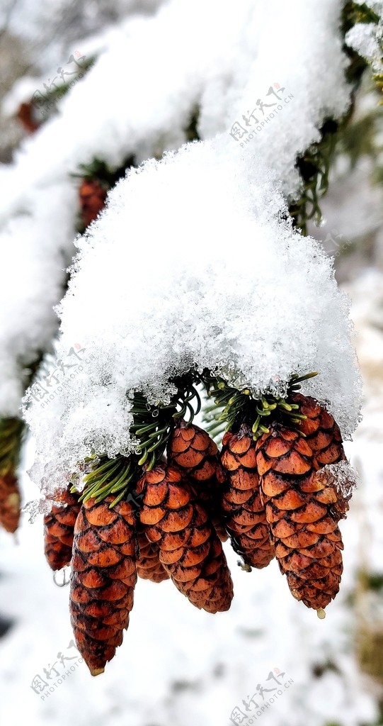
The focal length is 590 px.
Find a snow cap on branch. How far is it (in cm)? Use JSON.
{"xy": [194, 300], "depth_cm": 15.1}
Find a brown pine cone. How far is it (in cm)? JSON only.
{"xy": [299, 517], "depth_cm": 13.8}
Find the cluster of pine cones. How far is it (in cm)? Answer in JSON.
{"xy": [201, 522], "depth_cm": 15.1}
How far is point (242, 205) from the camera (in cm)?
16.2
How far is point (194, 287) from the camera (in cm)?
15.4
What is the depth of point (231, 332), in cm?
14.6
